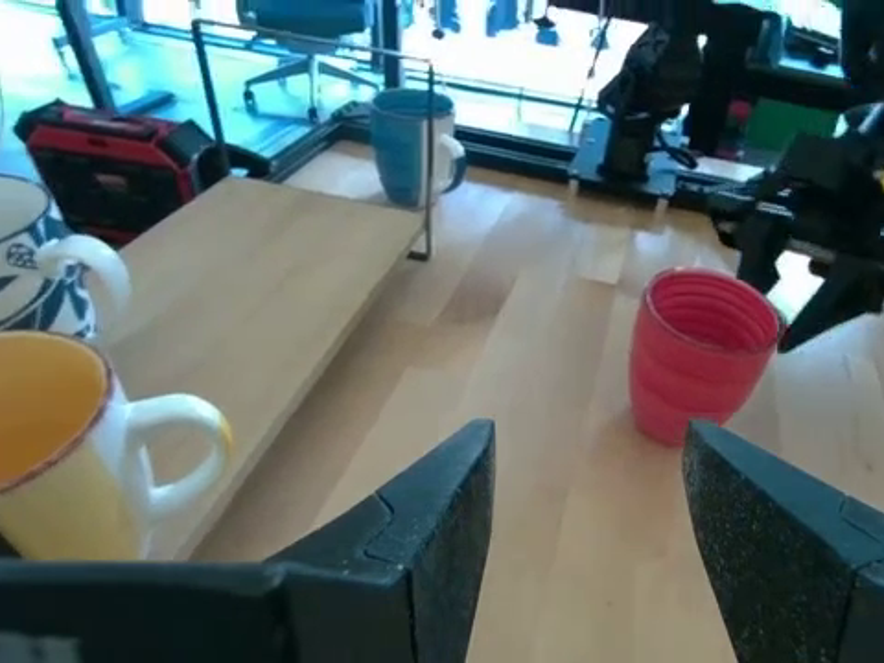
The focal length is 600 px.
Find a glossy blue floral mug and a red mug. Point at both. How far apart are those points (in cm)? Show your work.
Glossy blue floral mug: at (13, 258), depth ≈ 27.5 cm
Red mug: at (708, 321), depth ≈ 42.3 cm
Gap across the image ≈ 36.7 cm
Depth gap = 42.3 - 27.5 = 14.8 cm
Straight-line distance = sqrt(gap across the image^2 + depth gap^2) = sqrt(36.7^2 + 14.8^2) = 39.6 cm
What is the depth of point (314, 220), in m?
0.521
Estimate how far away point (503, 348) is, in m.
0.486
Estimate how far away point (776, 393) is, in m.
0.484
